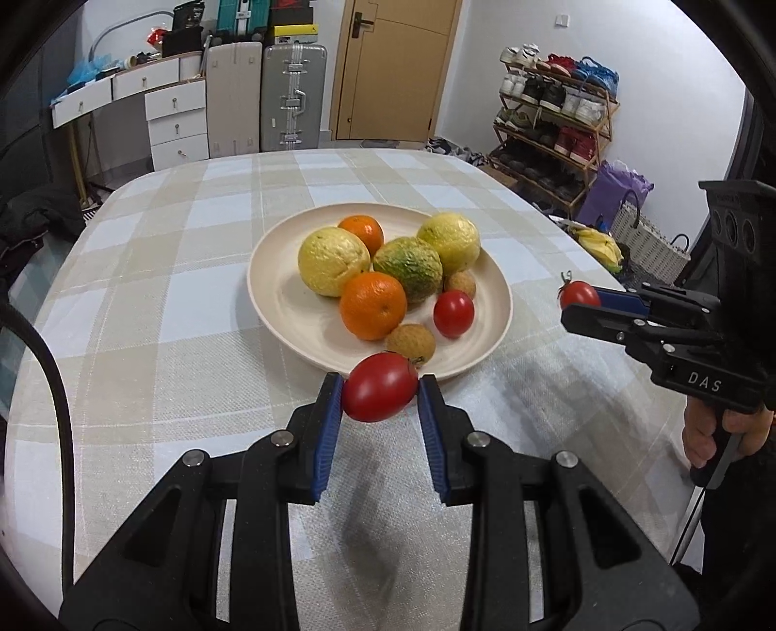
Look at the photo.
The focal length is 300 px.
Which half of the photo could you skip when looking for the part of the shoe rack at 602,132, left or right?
Left.
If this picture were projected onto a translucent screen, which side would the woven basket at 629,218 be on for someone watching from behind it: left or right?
Left.
